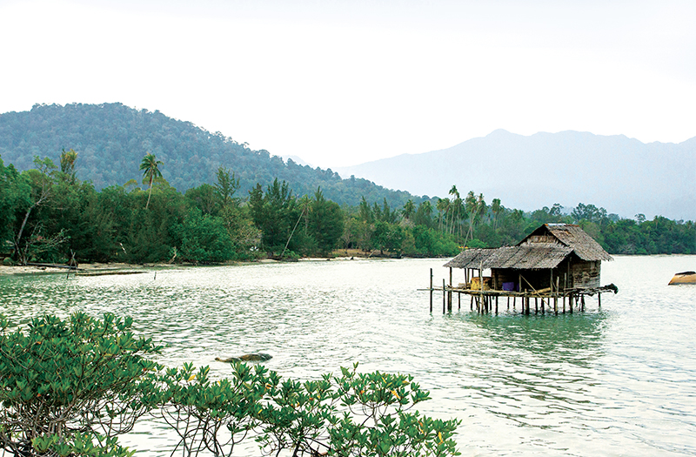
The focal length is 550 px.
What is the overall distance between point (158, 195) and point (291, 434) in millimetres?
70646

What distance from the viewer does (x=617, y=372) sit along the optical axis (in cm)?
1535

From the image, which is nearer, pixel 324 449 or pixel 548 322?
pixel 324 449

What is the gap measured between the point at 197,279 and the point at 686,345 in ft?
132

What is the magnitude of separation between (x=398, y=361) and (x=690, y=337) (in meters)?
13.6

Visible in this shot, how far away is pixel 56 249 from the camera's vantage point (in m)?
55.3

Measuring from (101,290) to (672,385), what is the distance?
34917 millimetres

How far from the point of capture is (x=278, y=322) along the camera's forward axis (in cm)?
2555

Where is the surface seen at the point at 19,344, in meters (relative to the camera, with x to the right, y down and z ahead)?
(-3.81, 1.34, 6.34)

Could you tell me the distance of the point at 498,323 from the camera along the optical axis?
85.8ft

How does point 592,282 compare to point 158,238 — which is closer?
point 592,282

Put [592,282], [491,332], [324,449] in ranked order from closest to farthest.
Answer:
[324,449]
[491,332]
[592,282]

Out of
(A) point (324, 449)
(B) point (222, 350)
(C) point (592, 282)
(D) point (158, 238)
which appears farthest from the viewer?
(D) point (158, 238)

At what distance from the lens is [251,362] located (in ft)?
52.5

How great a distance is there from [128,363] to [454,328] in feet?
63.2

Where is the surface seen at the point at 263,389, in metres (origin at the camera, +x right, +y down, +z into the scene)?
(-1.03, 1.95, 6.61)

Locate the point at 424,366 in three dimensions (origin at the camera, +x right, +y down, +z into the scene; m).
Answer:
(2.25, 4.02, 16.00)

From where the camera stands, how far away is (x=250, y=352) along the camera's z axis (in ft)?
56.8

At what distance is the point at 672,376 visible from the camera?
1506 centimetres

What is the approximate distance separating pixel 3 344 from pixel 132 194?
71.7 m

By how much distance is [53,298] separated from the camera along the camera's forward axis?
31969 millimetres

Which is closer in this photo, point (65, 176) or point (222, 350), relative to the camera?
point (222, 350)

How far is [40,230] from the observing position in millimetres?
52906
